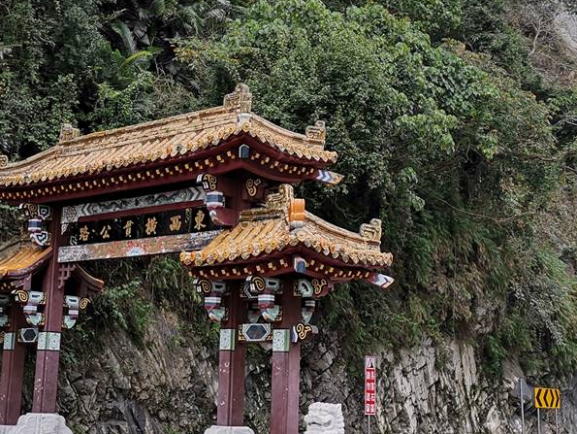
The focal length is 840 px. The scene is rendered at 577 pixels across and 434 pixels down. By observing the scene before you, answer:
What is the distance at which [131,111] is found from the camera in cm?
1685

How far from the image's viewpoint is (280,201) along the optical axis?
1090cm

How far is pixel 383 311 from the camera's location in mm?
19679

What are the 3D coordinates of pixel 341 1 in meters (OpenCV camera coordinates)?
(1.29, -5.25, 20.57)

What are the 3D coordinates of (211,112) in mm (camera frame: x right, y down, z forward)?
(-1058, -1441, 11517)

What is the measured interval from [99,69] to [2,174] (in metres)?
4.89

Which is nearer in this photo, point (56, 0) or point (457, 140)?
point (56, 0)

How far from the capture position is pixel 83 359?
1490 cm

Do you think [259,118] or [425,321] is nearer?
[259,118]

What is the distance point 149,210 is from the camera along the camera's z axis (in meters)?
11.9

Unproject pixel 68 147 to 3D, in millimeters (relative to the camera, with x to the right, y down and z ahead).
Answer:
(-3565, -1130, 13408)

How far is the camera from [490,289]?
23.0m

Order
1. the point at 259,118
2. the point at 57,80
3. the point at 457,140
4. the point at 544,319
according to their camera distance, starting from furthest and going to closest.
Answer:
the point at 544,319
the point at 457,140
the point at 57,80
the point at 259,118

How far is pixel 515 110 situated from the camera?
67.2 feet

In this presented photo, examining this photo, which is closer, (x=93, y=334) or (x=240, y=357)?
(x=240, y=357)

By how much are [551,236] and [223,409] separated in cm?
1902

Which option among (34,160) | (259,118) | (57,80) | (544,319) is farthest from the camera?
(544,319)

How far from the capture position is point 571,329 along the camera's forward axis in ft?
81.5

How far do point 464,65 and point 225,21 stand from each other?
234 inches

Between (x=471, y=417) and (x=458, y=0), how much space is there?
34.9ft

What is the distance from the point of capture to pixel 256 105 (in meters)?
16.4

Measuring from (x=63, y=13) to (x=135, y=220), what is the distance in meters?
6.50

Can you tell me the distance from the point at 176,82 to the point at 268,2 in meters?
2.82
